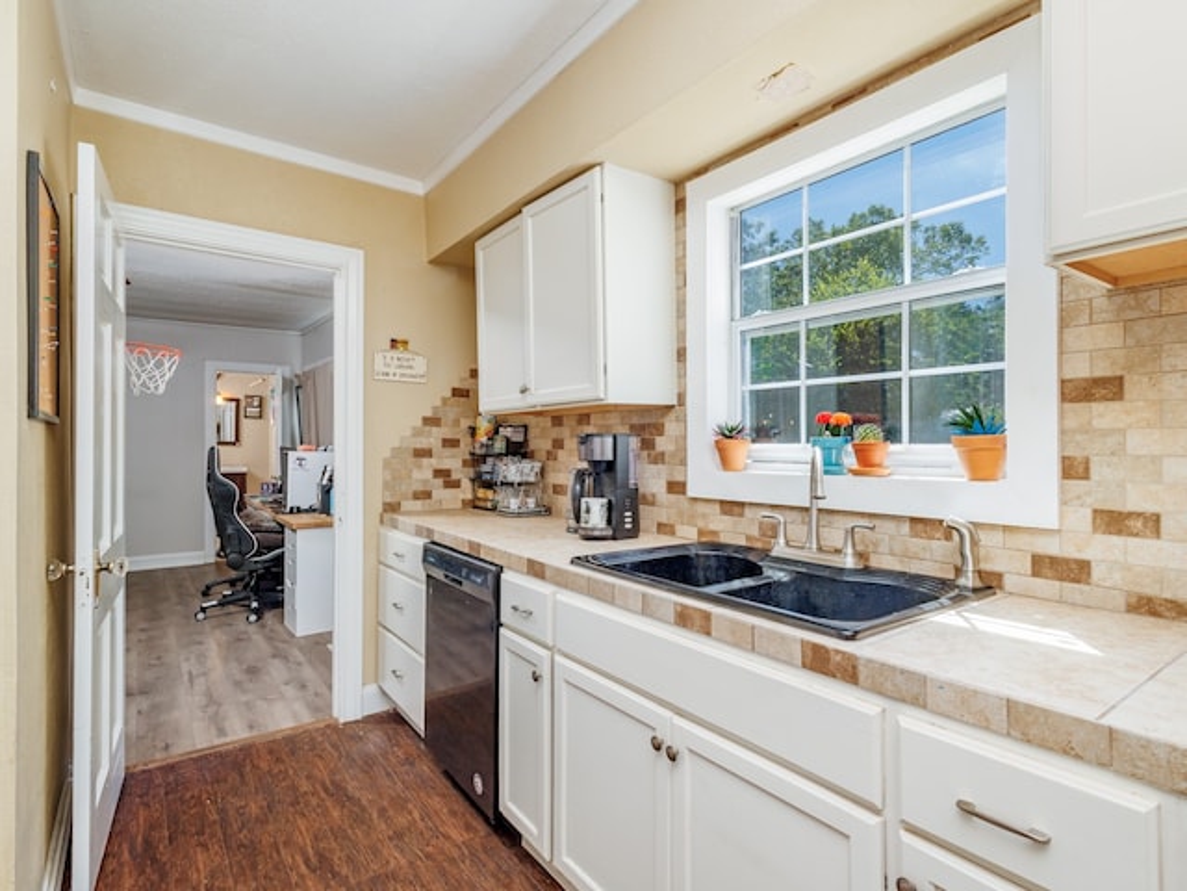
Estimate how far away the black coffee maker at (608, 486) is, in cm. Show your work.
Edges: (604, 433), (604, 539)
Physical size ≈ 35.8 cm
Size in pixels = 539 − 433 = 106 px
Focal length ≈ 660 px
Distance from the camera = focal length × physical size / size in pixels = 660 × 35.8 / 106 = 222.9 cm
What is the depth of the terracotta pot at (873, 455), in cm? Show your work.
Edges: (851, 447), (889, 447)
Physical size ≈ 9.7 cm
Size in pixels = 889 − 851 = 38 px
Distance from the camera = focal length × physical size / size in pixels = 660 × 9.7 / 38 = 168.5 cm
